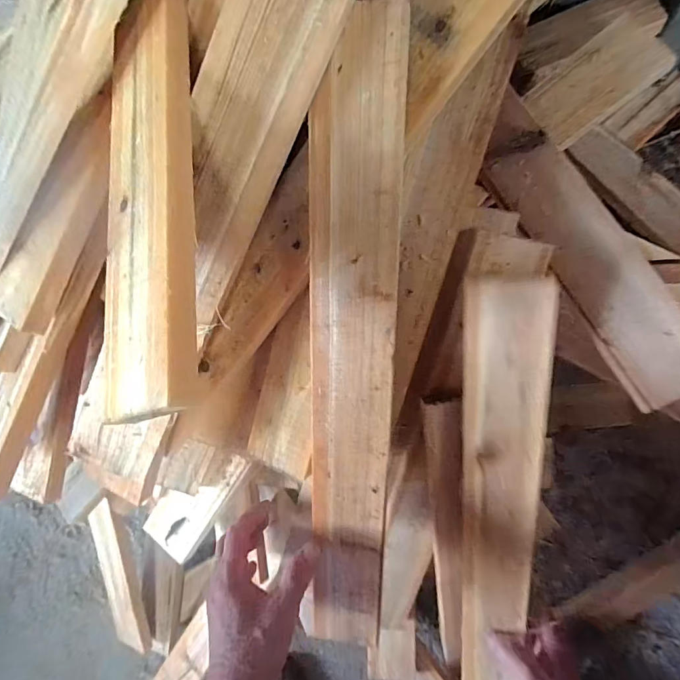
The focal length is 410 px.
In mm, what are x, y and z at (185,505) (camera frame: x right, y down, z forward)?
(-161, 174, 437)

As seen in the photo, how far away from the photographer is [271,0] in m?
0.222

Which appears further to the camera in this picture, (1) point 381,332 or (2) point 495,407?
(2) point 495,407

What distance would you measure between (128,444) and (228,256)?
164 mm

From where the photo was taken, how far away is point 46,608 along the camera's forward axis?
0.745m

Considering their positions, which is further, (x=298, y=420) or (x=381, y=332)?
(x=298, y=420)

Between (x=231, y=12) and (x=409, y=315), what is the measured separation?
222 millimetres

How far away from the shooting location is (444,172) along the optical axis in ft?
0.971

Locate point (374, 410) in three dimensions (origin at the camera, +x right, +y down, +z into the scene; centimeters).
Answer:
(2.6, 5.3, 30.5)

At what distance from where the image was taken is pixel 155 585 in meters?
0.649

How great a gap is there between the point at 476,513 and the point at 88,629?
0.740 metres

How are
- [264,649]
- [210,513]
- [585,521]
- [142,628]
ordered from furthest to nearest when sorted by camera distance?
[142,628] → [585,521] → [210,513] → [264,649]

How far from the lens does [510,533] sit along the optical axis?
0.367m

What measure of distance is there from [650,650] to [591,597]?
9.5 centimetres

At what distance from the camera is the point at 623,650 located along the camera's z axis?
0.547 meters

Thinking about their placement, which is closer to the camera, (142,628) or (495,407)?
(495,407)

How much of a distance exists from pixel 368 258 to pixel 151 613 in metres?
0.673

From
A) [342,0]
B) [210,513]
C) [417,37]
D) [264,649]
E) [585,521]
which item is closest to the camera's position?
[342,0]

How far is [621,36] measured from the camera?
1.066 feet

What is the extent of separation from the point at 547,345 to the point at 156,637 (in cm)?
71.8

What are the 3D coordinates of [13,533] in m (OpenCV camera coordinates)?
(-0.592, 0.350, 0.768)

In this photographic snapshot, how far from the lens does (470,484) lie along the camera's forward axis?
363mm

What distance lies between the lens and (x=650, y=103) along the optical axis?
468 millimetres
